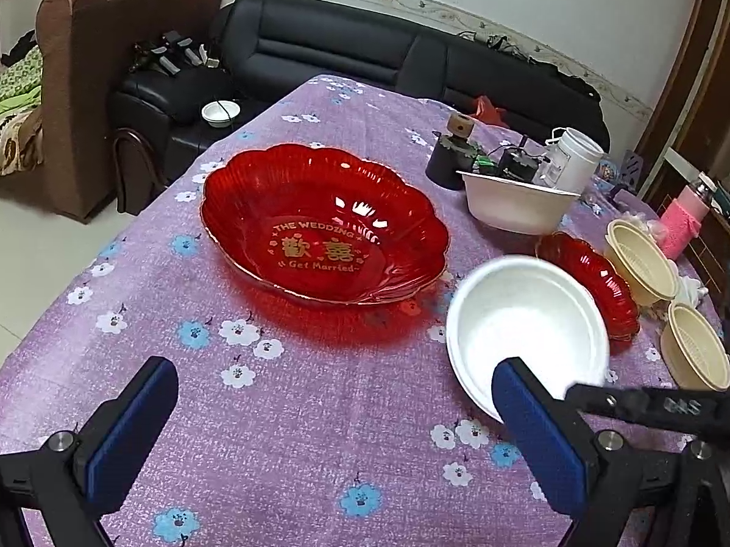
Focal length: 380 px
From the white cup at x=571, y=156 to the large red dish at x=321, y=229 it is 18.5 inches.
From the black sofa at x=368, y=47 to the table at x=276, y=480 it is 60.5 inches.
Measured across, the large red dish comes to 7.7 inches.
